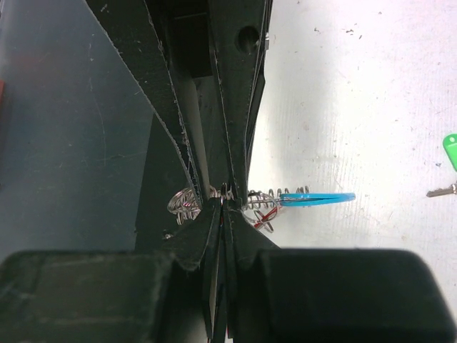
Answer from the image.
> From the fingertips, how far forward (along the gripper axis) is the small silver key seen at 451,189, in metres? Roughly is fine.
approximately 0.11 m
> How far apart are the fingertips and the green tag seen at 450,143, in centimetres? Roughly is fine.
approximately 32 cm
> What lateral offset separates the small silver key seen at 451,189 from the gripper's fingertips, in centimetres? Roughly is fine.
26 cm right
